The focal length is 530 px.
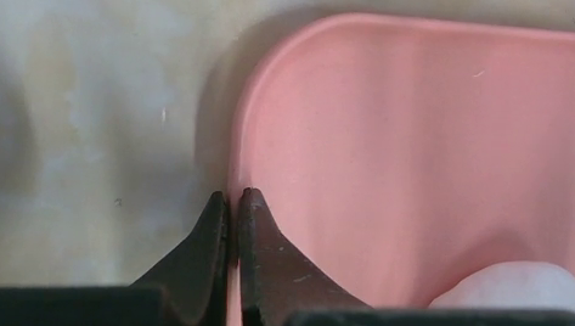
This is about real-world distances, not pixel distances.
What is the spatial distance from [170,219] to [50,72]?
0.170 ft

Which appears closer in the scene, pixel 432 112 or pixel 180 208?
pixel 180 208

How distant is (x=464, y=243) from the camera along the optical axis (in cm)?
19.7

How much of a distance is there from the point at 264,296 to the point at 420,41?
0.374 feet

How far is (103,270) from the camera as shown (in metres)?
0.143

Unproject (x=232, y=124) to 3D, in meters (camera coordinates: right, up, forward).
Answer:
(-0.016, 0.011, 0.147)

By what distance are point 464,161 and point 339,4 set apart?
7.3 centimetres

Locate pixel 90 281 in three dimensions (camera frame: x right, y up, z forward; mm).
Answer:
(-55, -33, 142)

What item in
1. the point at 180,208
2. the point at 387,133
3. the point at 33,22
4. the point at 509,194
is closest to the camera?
the point at 33,22

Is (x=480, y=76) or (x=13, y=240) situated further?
(x=480, y=76)

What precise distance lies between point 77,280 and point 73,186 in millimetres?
27

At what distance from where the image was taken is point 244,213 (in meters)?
0.125

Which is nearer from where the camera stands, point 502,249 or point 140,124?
point 140,124

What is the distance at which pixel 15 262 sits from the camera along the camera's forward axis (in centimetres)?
13.2

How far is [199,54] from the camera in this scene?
0.139 metres

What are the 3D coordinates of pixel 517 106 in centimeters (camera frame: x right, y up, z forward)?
(8.0, 2.0, 19.1)

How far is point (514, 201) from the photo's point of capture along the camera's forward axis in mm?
203

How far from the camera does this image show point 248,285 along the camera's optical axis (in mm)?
84

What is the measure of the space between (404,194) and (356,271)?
30mm

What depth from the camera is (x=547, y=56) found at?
0.191 metres

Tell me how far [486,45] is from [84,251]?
14.1 cm

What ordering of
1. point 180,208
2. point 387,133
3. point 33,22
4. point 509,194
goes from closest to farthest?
point 33,22
point 180,208
point 387,133
point 509,194

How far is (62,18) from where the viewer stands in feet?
0.399
